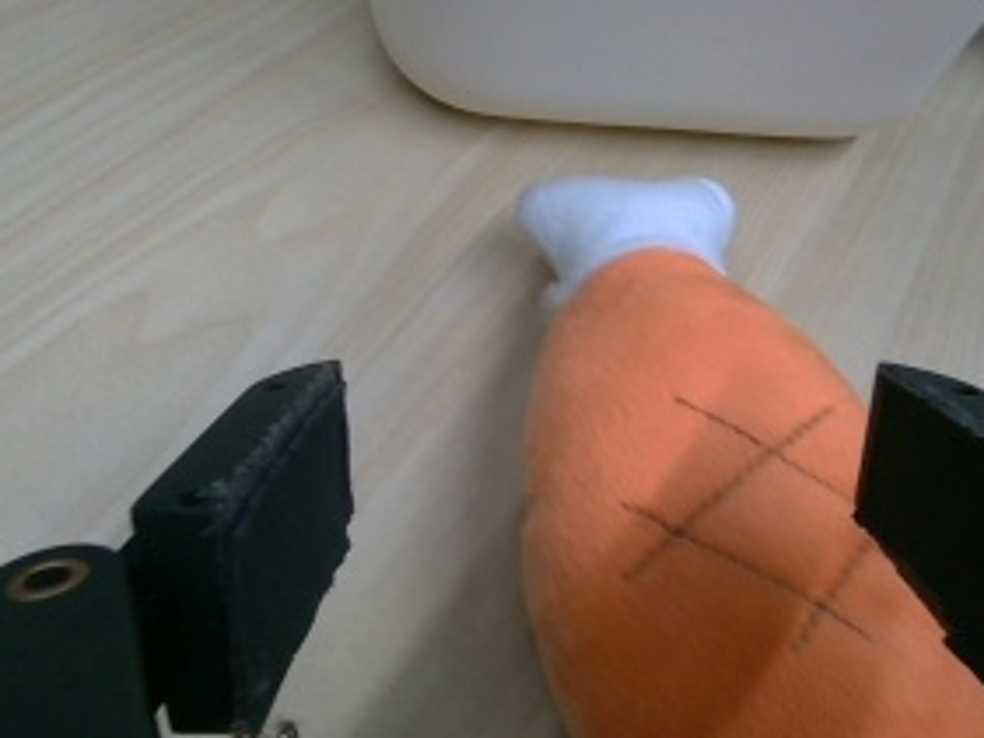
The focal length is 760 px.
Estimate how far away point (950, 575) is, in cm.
8.2
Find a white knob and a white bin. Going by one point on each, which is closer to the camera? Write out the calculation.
White knob: pixel (632, 218), depth ≈ 16.7 cm
White bin: pixel (709, 26), depth ≈ 18.8 cm
Comparison: 16.7 < 18.8
Answer: white knob
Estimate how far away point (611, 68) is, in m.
0.197
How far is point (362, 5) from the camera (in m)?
0.232
